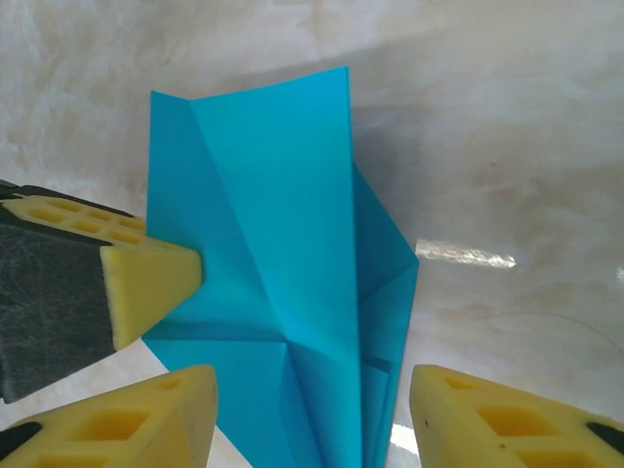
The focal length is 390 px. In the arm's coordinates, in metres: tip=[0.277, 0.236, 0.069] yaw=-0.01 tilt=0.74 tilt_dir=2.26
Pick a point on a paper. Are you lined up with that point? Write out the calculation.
Paper: pixel (297, 314)
Spot straight below the gripper: (388, 346)
Offset right in the picture ≈ -0.020 m
Offset up in the picture ≈ 0.014 m
Picture right, in the arm's axes = (cos(yaw), sin(yaw)) = (cos(-0.01), sin(-0.01)) = (1.000, -0.010)
Picture up, in the arm's axes = (-sin(yaw), cos(yaw)) = (0.010, 1.000)
Move = offset right × picture right + offset up × picture up = -0.020 × (1.000, -0.010) + 0.014 × (0.010, 1.000) = (-0.020, 0.014) m
Goal = tip + move = (0.277, 0.236) + (-0.020, 0.014) = (0.257, 0.250) m
Distance to move = √((-0.020)² + 0.014²) = 0.024 m
Lined up (within 0.02 m)? 0.024 ≥ 0.02, so no
